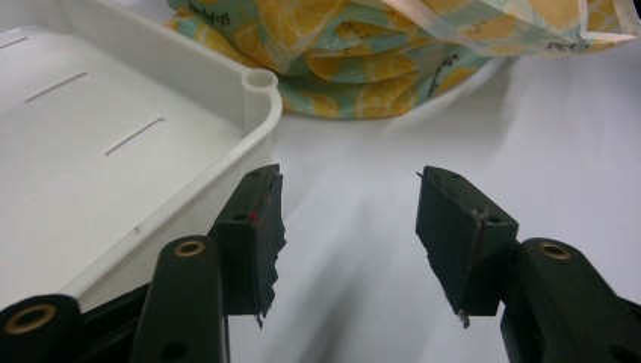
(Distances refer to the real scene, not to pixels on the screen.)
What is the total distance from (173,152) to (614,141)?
0.27 metres

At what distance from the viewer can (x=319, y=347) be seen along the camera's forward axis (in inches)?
4.71

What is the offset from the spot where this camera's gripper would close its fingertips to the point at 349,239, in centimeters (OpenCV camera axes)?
(0.4, 1.8, 3.4)

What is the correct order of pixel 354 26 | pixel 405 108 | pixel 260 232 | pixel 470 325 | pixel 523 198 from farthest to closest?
pixel 405 108
pixel 523 198
pixel 354 26
pixel 470 325
pixel 260 232

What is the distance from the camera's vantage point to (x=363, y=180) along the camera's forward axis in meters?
0.17

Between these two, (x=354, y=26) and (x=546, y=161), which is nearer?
(x=354, y=26)

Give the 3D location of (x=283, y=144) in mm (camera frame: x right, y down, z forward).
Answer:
(-20, -20, 179)

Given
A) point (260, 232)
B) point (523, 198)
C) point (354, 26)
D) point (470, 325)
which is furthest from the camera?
point (523, 198)

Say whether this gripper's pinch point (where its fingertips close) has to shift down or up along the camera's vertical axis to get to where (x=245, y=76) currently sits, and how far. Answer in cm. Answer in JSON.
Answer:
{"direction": "up", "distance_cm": 5.6}

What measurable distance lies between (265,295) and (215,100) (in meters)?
0.13

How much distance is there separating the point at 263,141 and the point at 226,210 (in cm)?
6.5

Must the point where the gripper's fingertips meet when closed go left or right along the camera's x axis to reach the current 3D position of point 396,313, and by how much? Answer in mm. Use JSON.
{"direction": "right", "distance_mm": 21}

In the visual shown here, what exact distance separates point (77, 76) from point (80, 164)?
0.07 meters

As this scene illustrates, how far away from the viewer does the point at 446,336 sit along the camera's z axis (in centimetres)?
12.6

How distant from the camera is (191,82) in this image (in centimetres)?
17.8

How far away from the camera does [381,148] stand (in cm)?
18.4

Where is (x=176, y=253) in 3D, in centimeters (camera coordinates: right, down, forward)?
(-3.1, 1.5, 7.0)

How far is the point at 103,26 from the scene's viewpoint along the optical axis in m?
0.19

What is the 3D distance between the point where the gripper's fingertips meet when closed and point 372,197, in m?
0.05

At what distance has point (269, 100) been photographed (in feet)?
0.47

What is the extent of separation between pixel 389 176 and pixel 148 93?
0.476 ft

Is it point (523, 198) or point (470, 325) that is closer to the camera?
point (470, 325)

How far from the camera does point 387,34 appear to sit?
154 millimetres

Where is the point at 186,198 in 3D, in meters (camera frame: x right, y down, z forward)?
(-0.044, 0.006, 0.108)

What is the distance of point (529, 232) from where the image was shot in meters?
0.16

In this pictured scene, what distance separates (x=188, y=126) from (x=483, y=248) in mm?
157

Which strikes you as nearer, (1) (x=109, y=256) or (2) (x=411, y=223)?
(1) (x=109, y=256)
